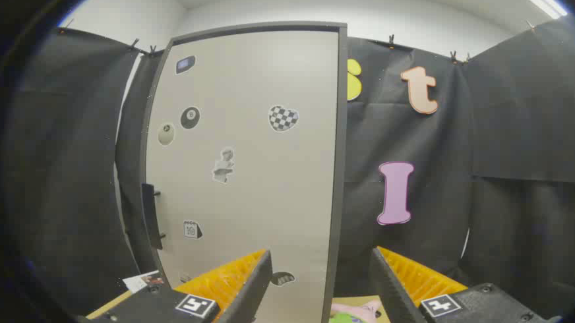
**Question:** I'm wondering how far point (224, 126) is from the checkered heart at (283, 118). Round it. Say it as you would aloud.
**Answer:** twelve centimetres

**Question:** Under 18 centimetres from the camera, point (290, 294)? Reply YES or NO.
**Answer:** NO

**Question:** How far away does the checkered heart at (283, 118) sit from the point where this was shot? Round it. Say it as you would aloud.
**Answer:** forty centimetres

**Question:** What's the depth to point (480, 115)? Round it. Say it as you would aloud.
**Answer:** sixty-one centimetres

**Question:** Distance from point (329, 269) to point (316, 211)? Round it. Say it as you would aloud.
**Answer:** fourteen centimetres

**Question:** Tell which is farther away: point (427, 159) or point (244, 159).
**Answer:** point (427, 159)

